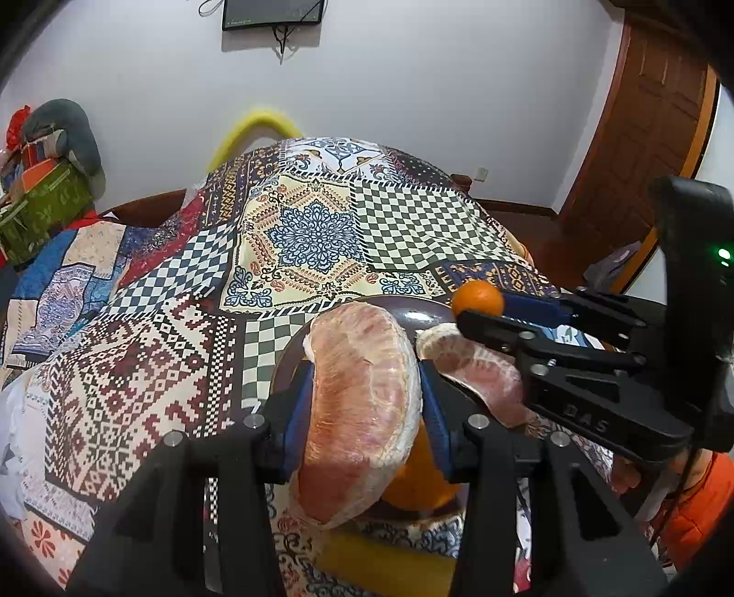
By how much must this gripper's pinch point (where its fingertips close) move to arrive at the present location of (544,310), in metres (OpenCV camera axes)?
(0.110, -0.026, 0.020)

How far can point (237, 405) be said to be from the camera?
18.0 centimetres

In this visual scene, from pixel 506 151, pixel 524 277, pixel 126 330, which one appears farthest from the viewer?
pixel 506 151

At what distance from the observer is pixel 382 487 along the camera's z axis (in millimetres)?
86

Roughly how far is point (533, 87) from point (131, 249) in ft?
6.586

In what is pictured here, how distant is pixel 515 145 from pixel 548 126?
31.3cm

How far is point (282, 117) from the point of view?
3.420 feet

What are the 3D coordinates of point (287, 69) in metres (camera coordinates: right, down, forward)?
(-0.342, -0.963, 0.870)

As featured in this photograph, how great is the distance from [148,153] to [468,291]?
4.883 feet

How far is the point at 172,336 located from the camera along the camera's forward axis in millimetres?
203

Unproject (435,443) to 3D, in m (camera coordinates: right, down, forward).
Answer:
(0.022, 0.048, 0.081)

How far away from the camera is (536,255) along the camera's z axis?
4.952 feet

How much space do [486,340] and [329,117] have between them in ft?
4.273

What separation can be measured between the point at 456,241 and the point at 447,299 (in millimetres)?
135

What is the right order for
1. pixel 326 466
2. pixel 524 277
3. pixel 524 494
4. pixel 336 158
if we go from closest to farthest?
pixel 326 466 → pixel 524 494 → pixel 524 277 → pixel 336 158

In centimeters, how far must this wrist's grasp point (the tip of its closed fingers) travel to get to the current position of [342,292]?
16.5

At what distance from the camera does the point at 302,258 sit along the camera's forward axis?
328 millimetres

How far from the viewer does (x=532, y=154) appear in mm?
1472

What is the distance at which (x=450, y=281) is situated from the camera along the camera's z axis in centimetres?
32.8

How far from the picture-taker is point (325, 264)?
0.322 metres

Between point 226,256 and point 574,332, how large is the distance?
0.424 metres

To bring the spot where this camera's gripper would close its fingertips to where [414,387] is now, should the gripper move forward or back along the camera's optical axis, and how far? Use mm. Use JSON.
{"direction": "back", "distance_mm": 29}

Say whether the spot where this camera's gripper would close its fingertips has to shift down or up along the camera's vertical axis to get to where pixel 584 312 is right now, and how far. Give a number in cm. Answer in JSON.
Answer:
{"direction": "up", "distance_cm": 2.5}

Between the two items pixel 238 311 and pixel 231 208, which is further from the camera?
pixel 231 208

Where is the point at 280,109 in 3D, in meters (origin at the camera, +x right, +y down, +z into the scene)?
(-0.389, -0.827, 1.010)

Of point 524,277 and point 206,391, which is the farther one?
point 524,277

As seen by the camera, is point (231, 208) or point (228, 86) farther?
point (228, 86)
